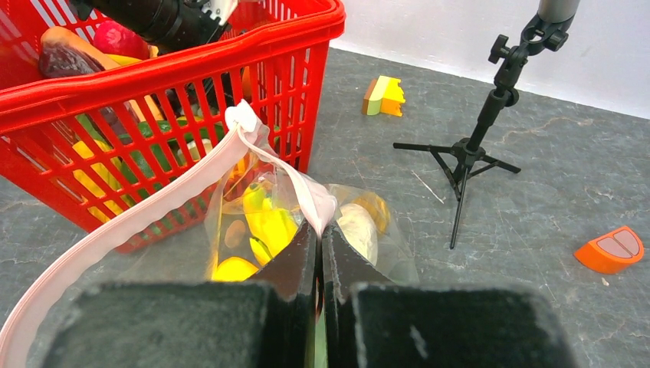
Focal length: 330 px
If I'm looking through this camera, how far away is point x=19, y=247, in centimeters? roughly 40.0 cm
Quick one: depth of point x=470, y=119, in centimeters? roughly 57.2 cm
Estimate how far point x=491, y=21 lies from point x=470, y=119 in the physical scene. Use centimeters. roughly 19.0 cm
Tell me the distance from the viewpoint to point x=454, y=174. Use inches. roughly 18.1 in
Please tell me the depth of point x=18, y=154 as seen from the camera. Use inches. roughly 8.6 in
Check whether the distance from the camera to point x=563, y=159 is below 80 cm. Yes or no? yes
